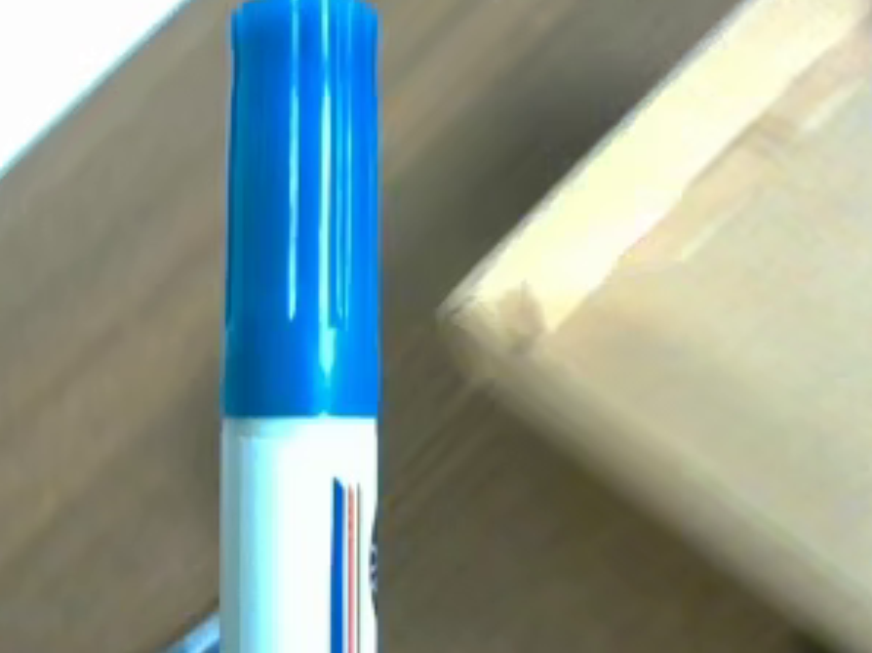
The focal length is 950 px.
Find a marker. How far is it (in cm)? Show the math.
Pixel: (302, 30)
Edge pixels: (224, 476), (376, 478)
Span in the image = sqrt((376 - 224)^2 + (478 - 476)^2) = 152 px
Actual span: about 1.3 cm
Distance from the camera = focal length * actual span / span in the image = 950 * 1.3 / 152 = 8.1 cm
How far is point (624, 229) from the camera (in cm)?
27.7
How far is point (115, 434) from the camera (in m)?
0.385
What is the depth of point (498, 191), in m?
0.379
